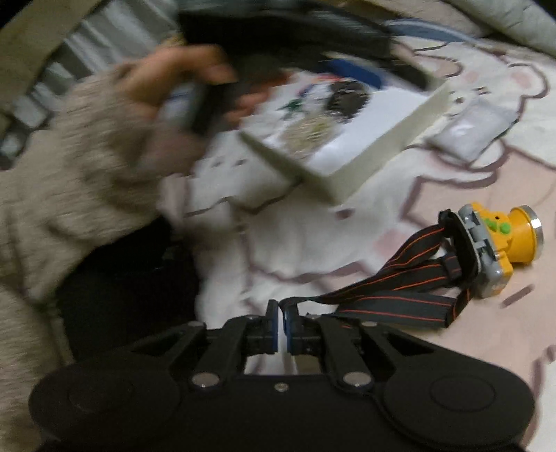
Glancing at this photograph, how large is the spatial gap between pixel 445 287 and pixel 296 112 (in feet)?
1.227

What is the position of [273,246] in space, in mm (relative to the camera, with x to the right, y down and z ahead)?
(-12, 6, 313)

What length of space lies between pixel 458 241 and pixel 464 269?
0.023 metres

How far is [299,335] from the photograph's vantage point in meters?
0.093

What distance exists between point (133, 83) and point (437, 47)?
0.600m

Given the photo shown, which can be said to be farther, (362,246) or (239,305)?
(239,305)

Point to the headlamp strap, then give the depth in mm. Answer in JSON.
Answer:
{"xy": [389, 298], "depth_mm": 188}

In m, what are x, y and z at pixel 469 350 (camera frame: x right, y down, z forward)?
(0.147, 0.086, 0.153)

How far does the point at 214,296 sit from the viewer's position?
0.315 metres

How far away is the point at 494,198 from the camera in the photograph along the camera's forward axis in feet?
0.661

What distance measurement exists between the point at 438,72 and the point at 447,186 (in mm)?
309

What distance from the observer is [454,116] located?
290 mm

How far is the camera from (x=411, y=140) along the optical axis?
0.997ft

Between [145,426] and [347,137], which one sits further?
[347,137]

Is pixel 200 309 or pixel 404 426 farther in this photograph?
pixel 200 309

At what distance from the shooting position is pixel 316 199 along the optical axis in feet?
1.063

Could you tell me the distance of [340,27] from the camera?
0.101 m

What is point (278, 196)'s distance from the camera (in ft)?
1.179
